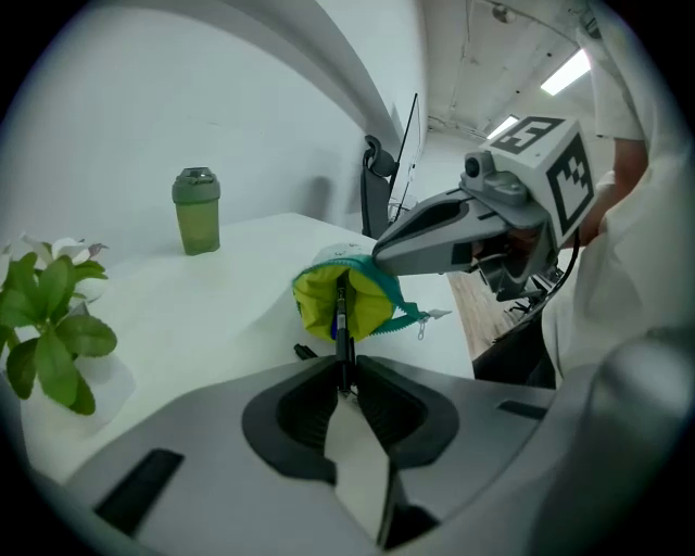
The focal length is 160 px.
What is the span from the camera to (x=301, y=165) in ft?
2.12

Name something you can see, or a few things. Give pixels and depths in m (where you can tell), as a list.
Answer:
- pouch [371, 303]: 0.148 m
- pen [342, 320]

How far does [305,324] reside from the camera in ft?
0.49

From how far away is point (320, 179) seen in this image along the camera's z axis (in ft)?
2.69

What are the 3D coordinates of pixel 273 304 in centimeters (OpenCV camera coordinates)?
(-9.3, 3.7, 19.7)

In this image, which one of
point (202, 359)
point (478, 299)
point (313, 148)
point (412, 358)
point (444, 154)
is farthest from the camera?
point (444, 154)

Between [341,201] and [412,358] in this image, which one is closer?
[412,358]

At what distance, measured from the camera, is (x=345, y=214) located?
1312mm

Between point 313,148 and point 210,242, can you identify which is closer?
point 210,242

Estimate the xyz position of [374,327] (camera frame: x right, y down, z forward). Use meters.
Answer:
(0.027, 0.050, 0.153)

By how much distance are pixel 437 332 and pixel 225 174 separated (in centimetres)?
65.0

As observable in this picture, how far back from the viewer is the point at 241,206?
0.49 meters

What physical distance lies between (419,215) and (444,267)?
56 millimetres

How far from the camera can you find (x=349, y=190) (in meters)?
1.18

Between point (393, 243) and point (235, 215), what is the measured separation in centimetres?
57.1

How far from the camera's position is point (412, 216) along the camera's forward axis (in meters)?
0.14

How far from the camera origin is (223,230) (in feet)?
1.17

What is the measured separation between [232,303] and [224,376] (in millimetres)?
95
